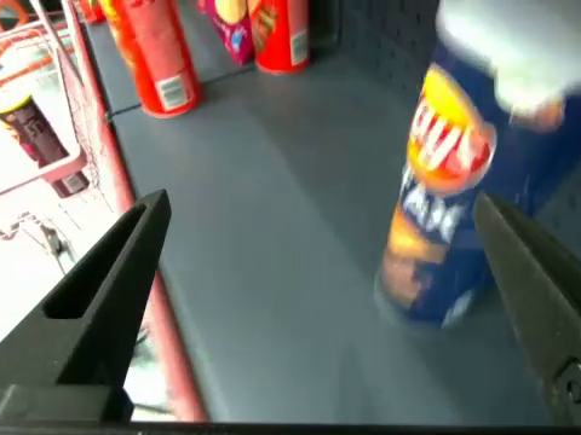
<question>Find the depth of the cart at 18,127.</question>
<answer>roughly 67.6 centimetres</answer>
<question>Depth estimate for the spot at 356,323, please.</question>
<answer>roughly 27.8 centimetres</answer>
<question>Under 20 centimetres from the camera, the spot at 78,22? Yes or no?</question>
<answer>no</answer>
<question>Along the viewing direction, how far away is the spot at 80,393?</question>
<answer>roughly 6.5 centimetres</answer>
<question>depth of the spot at 133,134</question>
<answer>roughly 40.8 centimetres</answer>
